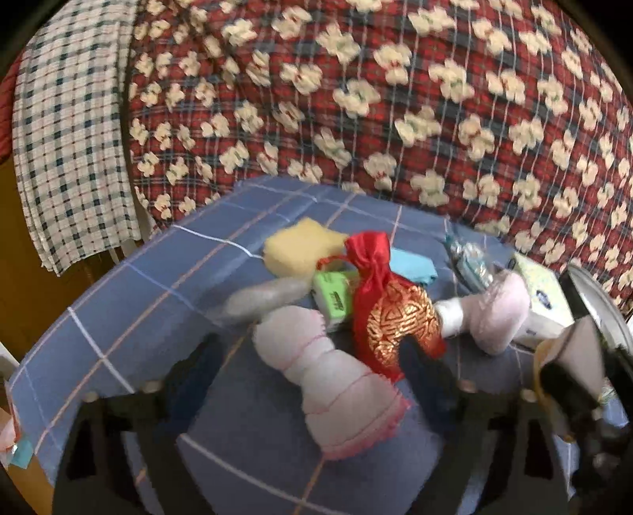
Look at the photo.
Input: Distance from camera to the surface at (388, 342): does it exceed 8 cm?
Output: Yes
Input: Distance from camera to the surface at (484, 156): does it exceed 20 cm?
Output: Yes
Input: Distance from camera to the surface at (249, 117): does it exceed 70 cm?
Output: No
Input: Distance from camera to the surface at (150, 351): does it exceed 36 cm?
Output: No
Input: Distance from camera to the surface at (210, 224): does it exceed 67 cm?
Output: No
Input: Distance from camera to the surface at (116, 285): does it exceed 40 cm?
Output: No
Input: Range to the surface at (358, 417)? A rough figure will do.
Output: 10 cm
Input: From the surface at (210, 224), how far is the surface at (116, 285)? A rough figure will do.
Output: 15 cm
